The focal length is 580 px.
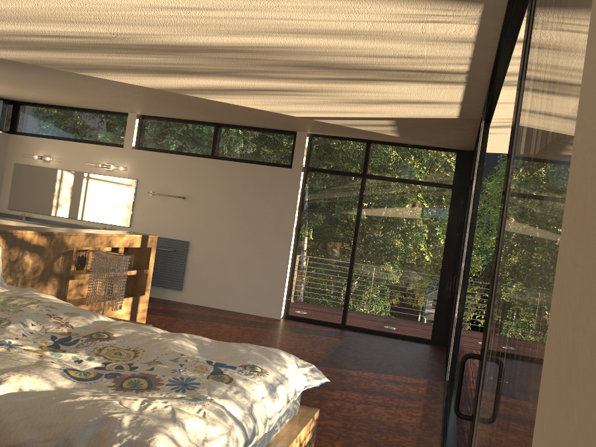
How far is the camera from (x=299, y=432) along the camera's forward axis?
2828 millimetres

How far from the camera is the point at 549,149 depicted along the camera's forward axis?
80 cm

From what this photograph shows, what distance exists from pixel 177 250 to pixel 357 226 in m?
2.48

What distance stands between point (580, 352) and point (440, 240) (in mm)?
7130

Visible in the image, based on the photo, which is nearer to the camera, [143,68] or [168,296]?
[143,68]

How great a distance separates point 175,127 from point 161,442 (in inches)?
273

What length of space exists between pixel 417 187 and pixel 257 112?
278 cm

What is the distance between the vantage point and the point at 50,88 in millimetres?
5722

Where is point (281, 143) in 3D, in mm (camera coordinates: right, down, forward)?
(-220, -1068, 7843)

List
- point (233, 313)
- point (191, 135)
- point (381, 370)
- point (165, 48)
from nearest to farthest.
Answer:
point (165, 48), point (381, 370), point (233, 313), point (191, 135)

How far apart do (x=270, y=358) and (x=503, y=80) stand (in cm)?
259

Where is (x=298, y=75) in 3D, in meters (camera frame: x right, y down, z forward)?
(0.01, -1.02, 4.05)

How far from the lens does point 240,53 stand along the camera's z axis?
3.61 m

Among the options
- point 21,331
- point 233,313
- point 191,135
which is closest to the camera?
point 21,331

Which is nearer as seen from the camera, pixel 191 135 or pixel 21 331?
pixel 21 331

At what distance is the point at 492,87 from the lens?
14.0 ft

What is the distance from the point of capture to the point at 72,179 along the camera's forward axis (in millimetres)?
8502

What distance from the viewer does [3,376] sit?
2.05 m

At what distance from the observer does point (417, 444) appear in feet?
11.8

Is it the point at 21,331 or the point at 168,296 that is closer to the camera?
the point at 21,331

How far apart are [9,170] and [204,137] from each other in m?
2.99

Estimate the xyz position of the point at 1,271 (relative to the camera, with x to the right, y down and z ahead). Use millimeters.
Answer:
(-1688, 272, 3477)

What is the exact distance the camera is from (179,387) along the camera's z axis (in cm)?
226
